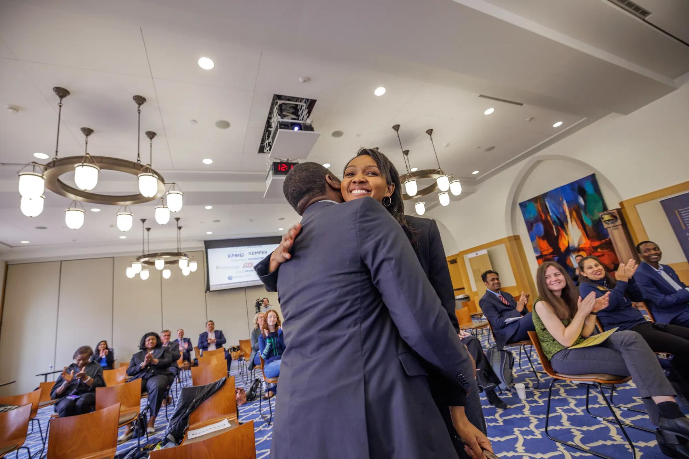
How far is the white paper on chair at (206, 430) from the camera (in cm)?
231.8
